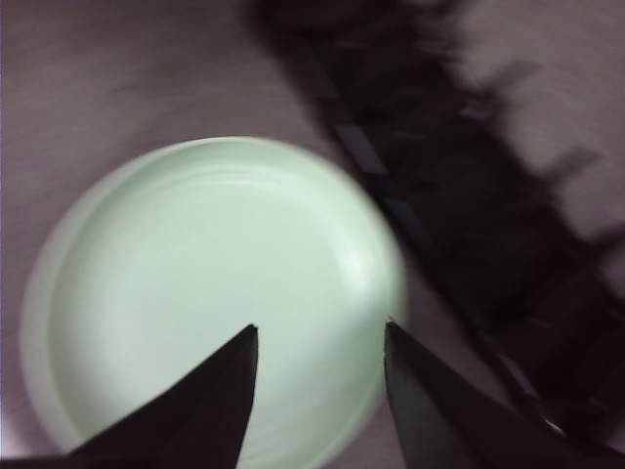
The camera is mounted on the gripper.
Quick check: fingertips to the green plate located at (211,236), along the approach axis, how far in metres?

0.161

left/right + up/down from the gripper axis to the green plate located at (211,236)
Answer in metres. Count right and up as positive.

-0.071, -0.033

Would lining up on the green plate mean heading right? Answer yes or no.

no

